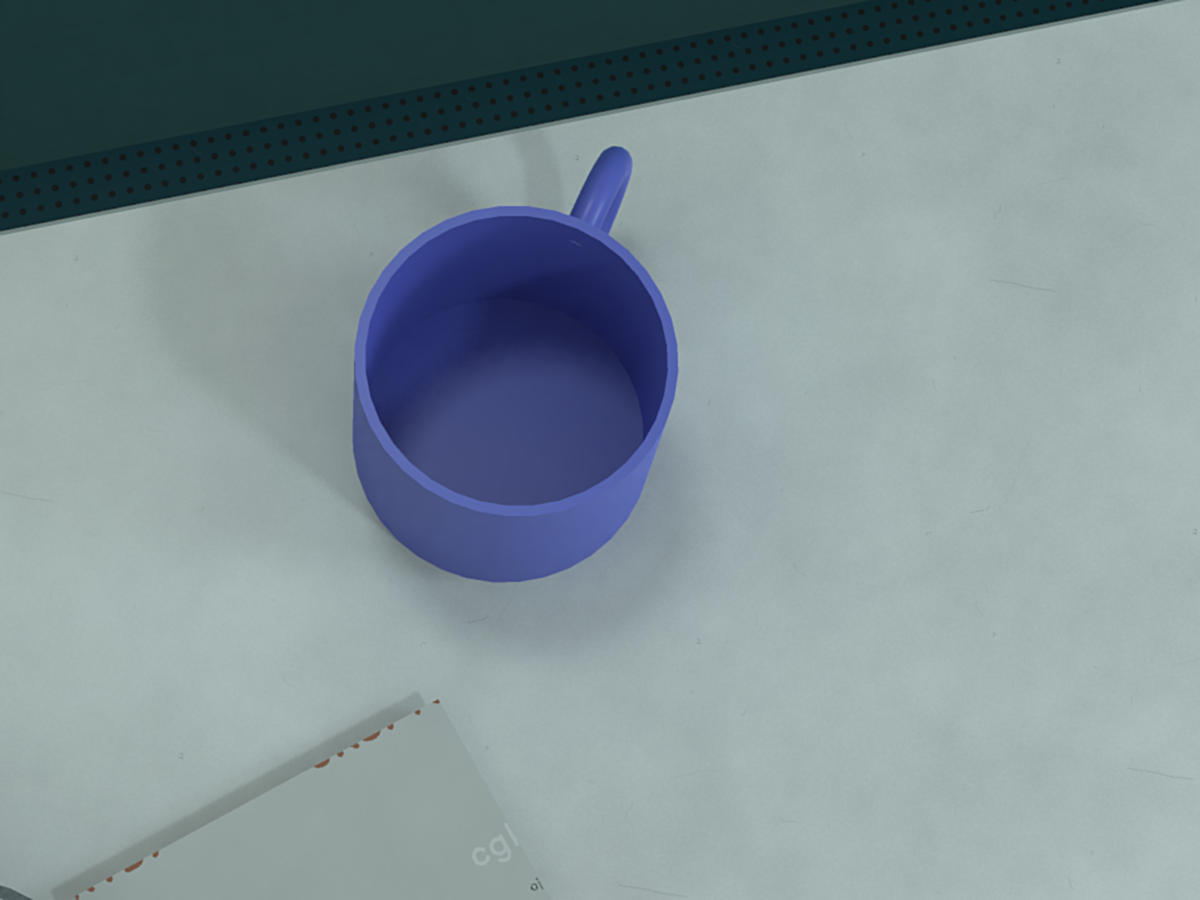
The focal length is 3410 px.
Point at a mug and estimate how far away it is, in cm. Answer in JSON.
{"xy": [513, 385], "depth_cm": 103.9}
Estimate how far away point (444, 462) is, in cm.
103.1
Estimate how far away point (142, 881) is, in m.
0.985
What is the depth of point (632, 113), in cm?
107.0
